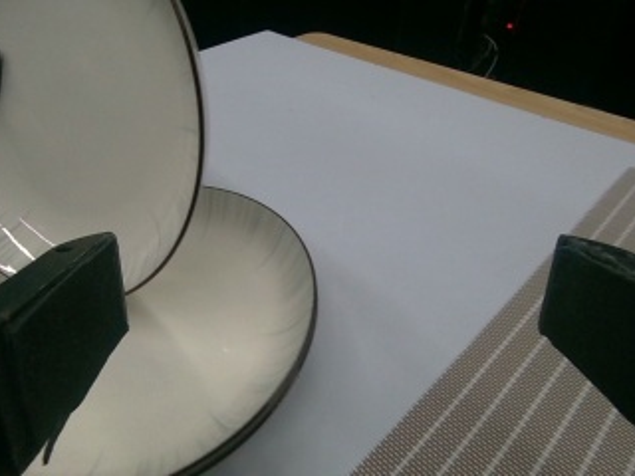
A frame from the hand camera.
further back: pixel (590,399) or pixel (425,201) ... Pixel (425,201)
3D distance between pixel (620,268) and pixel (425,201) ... 10 in
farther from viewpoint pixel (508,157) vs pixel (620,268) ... Pixel (508,157)
